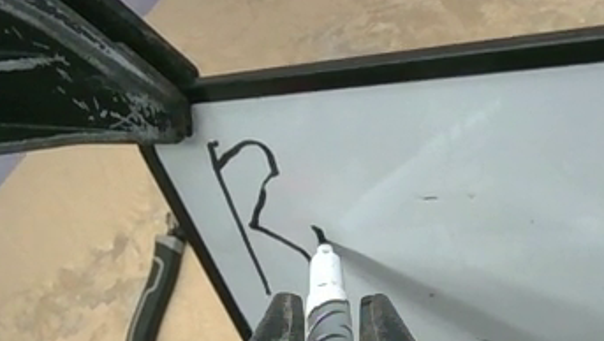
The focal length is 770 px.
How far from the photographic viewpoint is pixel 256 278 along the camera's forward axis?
0.730 ft

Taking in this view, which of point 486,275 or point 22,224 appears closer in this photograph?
point 486,275

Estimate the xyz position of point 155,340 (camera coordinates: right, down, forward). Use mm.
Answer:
(-87, 102, 454)

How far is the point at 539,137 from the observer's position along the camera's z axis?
0.499 feet

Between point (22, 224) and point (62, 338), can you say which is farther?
point (22, 224)

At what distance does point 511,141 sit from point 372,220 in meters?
0.045

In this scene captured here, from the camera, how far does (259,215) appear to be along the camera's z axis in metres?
0.207

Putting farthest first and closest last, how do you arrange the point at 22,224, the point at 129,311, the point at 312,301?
the point at 22,224 → the point at 129,311 → the point at 312,301

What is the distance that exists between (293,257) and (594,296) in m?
0.081

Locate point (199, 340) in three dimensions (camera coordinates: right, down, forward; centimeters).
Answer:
(-5.8, 9.8, 43.7)

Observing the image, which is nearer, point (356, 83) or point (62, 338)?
point (356, 83)

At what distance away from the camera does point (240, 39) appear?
573mm

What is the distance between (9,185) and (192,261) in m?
0.242

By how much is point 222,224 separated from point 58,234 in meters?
0.381

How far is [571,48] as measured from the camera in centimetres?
13.9

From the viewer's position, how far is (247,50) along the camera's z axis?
560 millimetres

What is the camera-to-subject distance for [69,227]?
22.08 inches

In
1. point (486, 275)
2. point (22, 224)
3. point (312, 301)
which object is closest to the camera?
point (312, 301)

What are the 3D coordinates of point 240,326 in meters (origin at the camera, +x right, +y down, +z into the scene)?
(-0.019, 0.049, 0.240)

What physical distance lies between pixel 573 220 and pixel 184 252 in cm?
35.1

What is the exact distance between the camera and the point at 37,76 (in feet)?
0.632

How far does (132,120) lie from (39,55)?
26 millimetres

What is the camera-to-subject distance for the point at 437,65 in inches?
6.13
